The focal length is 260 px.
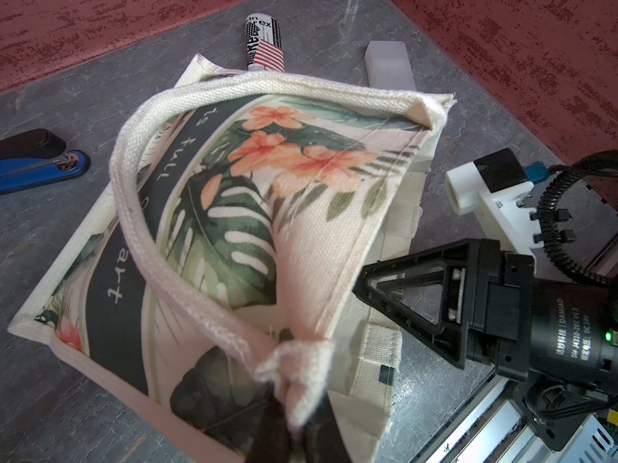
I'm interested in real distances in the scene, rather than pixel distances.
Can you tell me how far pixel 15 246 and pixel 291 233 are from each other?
0.424 metres

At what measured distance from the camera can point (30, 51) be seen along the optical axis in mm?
384

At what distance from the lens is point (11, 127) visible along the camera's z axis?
0.362 meters

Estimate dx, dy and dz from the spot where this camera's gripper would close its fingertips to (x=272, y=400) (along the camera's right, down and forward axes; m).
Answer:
(-0.006, -0.004, -0.020)

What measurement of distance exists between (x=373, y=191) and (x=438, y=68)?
531 millimetres

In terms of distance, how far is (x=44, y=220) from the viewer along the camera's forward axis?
32.5 cm

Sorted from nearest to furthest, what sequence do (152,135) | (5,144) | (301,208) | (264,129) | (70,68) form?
1. (301,208)
2. (264,129)
3. (152,135)
4. (5,144)
5. (70,68)

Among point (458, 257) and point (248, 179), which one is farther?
point (458, 257)

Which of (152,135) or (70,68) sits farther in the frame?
(70,68)

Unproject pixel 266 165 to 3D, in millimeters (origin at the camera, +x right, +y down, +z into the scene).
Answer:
(-21, -30, 125)

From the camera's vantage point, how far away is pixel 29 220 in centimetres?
32.2

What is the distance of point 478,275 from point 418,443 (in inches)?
10.07

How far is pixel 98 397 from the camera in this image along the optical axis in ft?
0.894

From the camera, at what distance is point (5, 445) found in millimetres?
249

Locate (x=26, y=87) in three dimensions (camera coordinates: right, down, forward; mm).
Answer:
(-448, -213, 385)

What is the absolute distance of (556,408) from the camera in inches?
12.52

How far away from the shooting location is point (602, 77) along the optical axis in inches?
16.93

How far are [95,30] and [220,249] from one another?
549 mm

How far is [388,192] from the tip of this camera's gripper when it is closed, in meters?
0.075

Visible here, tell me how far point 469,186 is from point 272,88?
0.161m

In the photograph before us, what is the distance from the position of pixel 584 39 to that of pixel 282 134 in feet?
1.871

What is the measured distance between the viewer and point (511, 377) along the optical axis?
145 mm

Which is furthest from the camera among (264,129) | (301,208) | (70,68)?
(70,68)

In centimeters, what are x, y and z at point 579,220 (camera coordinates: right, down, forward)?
(42.2, -1.7, 43.0)

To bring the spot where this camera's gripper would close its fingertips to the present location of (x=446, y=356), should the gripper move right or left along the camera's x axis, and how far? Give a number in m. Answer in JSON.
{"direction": "right", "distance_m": 0.080}

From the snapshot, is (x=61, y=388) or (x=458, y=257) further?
(x=61, y=388)

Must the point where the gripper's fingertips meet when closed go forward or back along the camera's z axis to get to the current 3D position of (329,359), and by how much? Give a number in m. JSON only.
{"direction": "back", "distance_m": 0.021}
